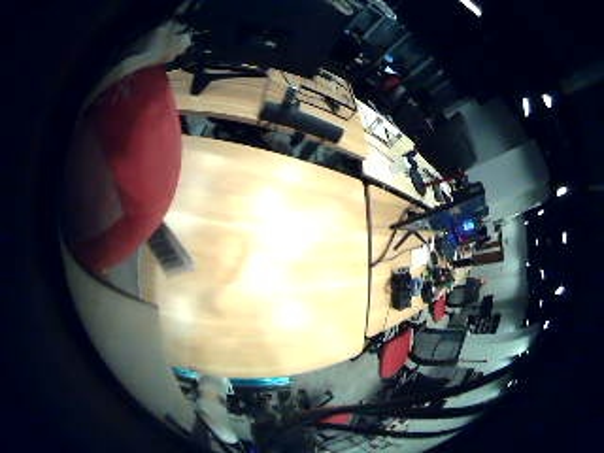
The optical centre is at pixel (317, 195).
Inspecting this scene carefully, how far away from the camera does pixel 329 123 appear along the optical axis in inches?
18.02

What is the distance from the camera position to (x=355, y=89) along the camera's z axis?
2256mm

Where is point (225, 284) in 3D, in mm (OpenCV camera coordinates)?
(-234, 201, 303)

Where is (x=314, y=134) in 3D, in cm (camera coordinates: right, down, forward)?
(-0.3, -25.4, 46.6)

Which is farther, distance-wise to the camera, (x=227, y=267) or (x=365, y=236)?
(x=365, y=236)

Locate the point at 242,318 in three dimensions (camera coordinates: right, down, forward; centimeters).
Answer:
(-19.5, 29.9, 29.0)

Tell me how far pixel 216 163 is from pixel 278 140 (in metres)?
1.132

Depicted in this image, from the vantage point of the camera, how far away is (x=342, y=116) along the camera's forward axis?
610mm

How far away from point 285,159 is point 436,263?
49.03 inches

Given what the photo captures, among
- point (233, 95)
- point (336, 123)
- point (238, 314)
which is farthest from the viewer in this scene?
point (336, 123)

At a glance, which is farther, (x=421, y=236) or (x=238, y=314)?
(x=421, y=236)

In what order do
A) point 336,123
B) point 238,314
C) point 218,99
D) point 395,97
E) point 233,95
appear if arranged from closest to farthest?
point 238,314
point 218,99
point 233,95
point 336,123
point 395,97

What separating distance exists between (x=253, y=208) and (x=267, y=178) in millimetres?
108

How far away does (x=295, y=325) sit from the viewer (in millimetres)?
341

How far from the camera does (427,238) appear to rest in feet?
2.867

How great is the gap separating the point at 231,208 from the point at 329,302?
1.384 ft

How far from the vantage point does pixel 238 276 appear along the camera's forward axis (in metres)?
0.324

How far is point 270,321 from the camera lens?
318mm

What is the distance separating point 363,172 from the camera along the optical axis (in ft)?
2.380

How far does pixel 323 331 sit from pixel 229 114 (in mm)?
773

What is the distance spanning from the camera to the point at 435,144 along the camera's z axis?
4.981 feet

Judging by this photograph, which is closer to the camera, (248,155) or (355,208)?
(248,155)

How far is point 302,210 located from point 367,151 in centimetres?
41.6
